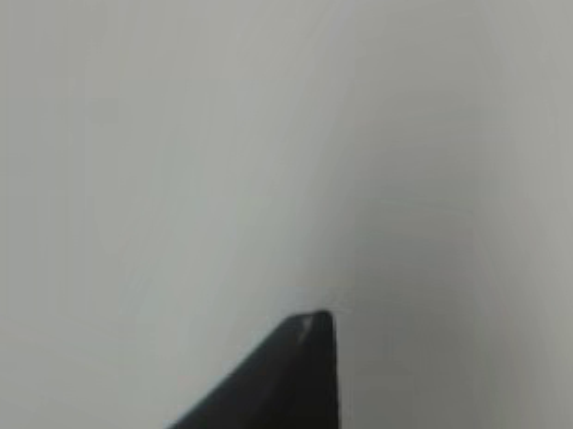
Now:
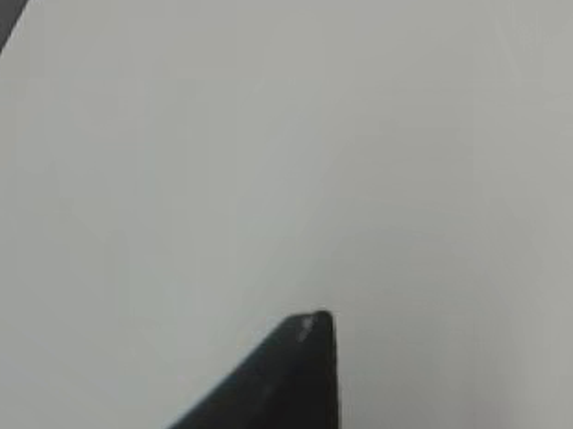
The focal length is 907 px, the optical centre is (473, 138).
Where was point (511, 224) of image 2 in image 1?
[521, 76]
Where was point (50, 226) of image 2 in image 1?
[21, 89]
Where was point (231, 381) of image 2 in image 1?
on the gripper
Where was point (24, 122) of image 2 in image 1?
out of view
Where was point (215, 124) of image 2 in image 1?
out of view
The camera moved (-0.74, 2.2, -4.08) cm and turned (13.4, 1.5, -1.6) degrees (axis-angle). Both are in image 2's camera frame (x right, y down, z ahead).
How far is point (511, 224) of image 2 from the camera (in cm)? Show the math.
In image 1: (521, 76)
Lens distortion: small
Without the rotation = (521, 76) rotated by (-13.4, -1.5, 1.6) degrees = (496, 291)
Disparity in y = 291 - 224 = 67 px
Pixels from centre = 291 - 138 = 153 px
Depth = (focal length · move down - pixels from centre · move ahead) / disparity = (907 · 2.2 - 153 · (-4.08)) / 67 = (1995.4 - (-624.24)) / 67 = 2619.64 / 67 = 39.1 cm
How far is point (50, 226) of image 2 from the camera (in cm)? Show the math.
In image 1: (21, 89)
Lens distortion: small
Without the rotation = (21, 89) rotated by (-13.4, -1.5, 1.6) degrees = (-17, 290)
Disparity in x = -17 - 50 = -67 px
Pixels from centre = -17 - 473 = -490 px
Depth = (focal length · move right - pixels from centre · move ahead) / disparity = (907 · (-0.74) - (-490) · (-4.08)) / (-67) = (-671.18 - 1999.2) / (-67) = -2670.38 / (-67) = 39.9 cm
